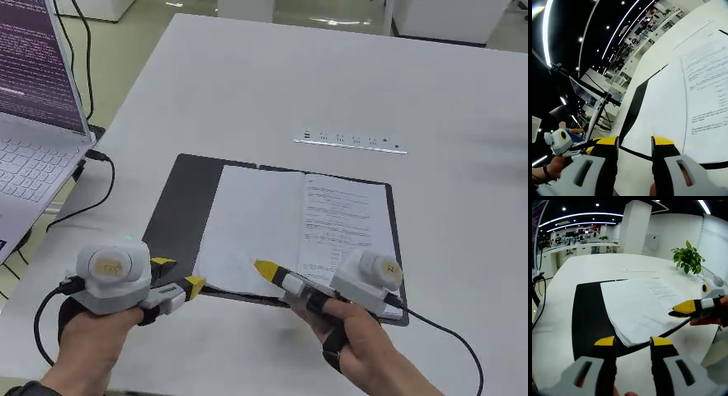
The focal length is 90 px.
<question>Tell me the distance from the viewpoint to the blank page at (636, 308). Report lengths in mm.</question>
<answer>272 millimetres</answer>
<question>Which object has the greater depth, the potted plant at (689, 259) or point (575, 343)?</question>
<answer>The potted plant at (689, 259)</answer>
<question>Along the optical axis, what's the offset from point (589, 246) to point (662, 256) in mm?</question>
<answer>991 millimetres</answer>
